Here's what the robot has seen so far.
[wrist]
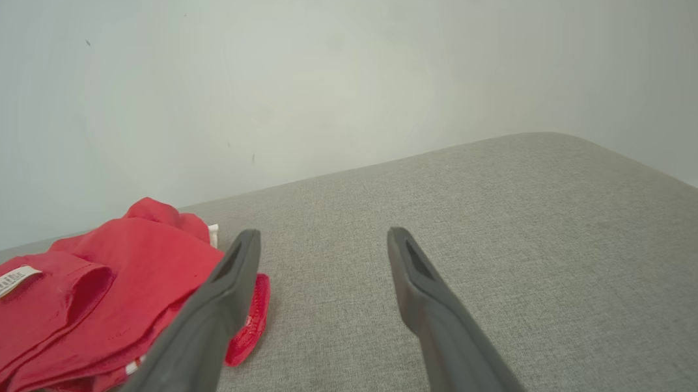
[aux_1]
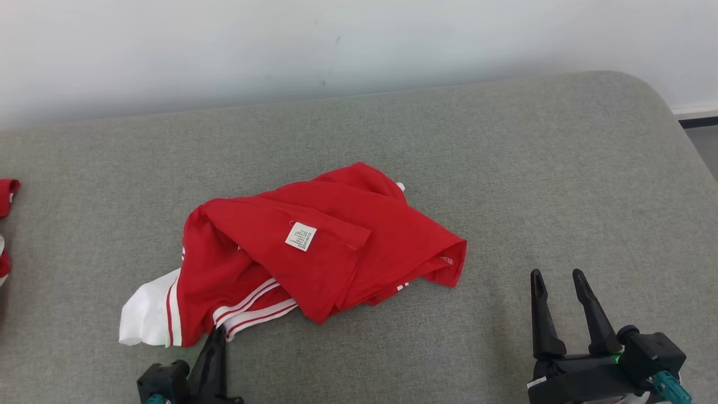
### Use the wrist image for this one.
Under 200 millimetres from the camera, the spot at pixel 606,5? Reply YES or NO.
NO

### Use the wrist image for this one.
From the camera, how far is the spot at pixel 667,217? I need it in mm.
247 millimetres

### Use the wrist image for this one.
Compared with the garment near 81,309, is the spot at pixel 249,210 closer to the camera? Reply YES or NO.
NO

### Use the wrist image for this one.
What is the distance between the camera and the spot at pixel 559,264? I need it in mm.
220 millimetres

